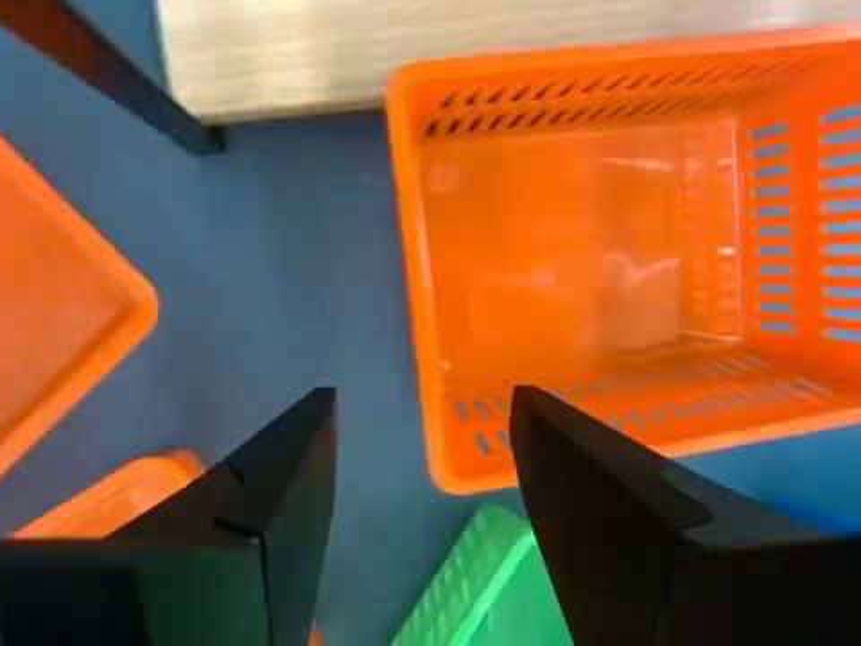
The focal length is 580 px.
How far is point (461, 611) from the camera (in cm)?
17.0
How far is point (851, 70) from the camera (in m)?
0.169
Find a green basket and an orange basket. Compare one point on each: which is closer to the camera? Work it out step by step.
Green basket: at (481, 571), depth ≈ 17.8 cm
Orange basket: at (664, 218), depth ≈ 21.2 cm
Comparison: 17.8 < 21.2
Closer: green basket
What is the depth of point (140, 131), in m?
0.189
